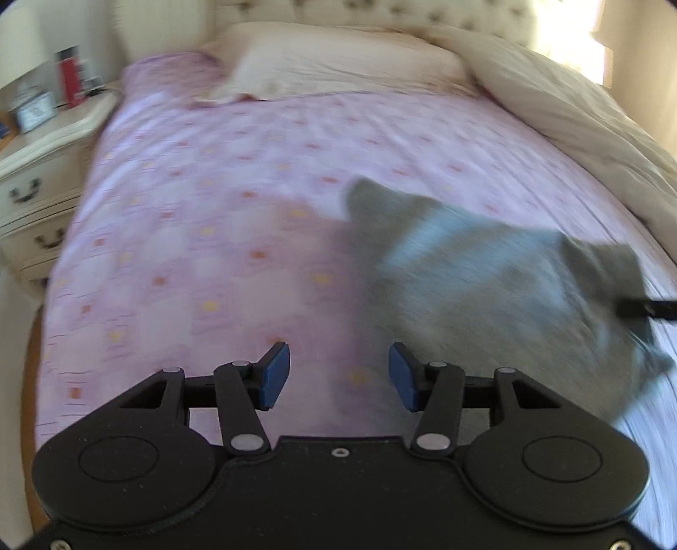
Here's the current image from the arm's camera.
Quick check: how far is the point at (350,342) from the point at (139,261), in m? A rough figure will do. 0.19 m
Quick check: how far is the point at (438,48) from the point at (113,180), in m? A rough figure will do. 0.80 m
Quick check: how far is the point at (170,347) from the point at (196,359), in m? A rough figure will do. 0.02 m
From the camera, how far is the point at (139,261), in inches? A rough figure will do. 9 in
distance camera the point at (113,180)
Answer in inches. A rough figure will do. 12 in
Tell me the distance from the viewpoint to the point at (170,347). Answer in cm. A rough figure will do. 19 cm
